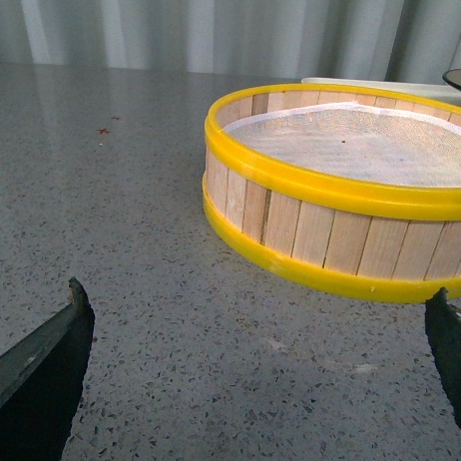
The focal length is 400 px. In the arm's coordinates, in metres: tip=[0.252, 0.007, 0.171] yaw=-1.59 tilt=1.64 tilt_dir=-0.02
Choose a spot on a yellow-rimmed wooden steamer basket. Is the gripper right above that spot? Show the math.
Yellow-rimmed wooden steamer basket: at (356, 238)
Going straight down, the gripper lands: below the picture
Gap right in the picture: about 0.061 m
Gap up in the picture: about 0.095 m
Picture right, in the arm's axes = (cos(yaw), sin(yaw)) = (cos(-1.59), sin(-1.59)) = (-0.019, -1.000)
Picture up, in the arm's axes = (-sin(yaw), cos(yaw)) = (1.000, -0.019)
Move = gap right * picture right + gap up * picture up = 0.061 * (-0.019, -1.000) + 0.095 * (1.000, -0.019) = (0.094, -0.063) m
Target = tip + move = (0.252, 0.007) + (0.094, -0.063) = (0.346, -0.056) m
Distance to move = sqrt(0.094^2 + (-0.063)^2) = 0.113 m
Lined up (within 0.02 m)? 0.113 >= 0.02, so no
